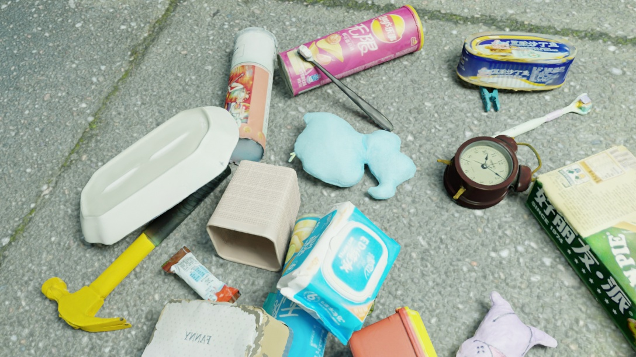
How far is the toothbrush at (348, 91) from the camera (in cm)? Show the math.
Opposite edges: (298, 47), (392, 130)
True size across the view ≈ 18.0 cm
Apparent size = √((392 − 298)² + (130 − 47)²) = 125 px
Focal length ≈ 540 px
Distance = focal length × true size / apparent size = 540 × 18.0 / 125 = 77.8 cm
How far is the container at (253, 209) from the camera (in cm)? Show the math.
Opposite edges: (269, 164), (238, 263)
True size across the view ≈ 13.3 cm
Apparent size = √((269 − 238)² + (263 − 164)²) = 104 px
Distance = focal length × true size / apparent size = 540 × 13.3 / 104 = 69.1 cm
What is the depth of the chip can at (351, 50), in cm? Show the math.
Opposite edges: (283, 76), (422, 24)
True size across the view ≈ 22.5 cm
Apparent size = √((422 − 283)² + (76 − 24)²) = 148 px
Distance = focal length × true size / apparent size = 540 × 22.5 / 148 = 82.1 cm
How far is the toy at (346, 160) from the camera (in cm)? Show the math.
Opposite edges: (297, 136), (414, 175)
True size across the view ≈ 16.8 cm
Apparent size = √((414 − 297)² + (175 − 136)²) = 123 px
Distance = focal length × true size / apparent size = 540 × 16.8 / 123 = 73.8 cm
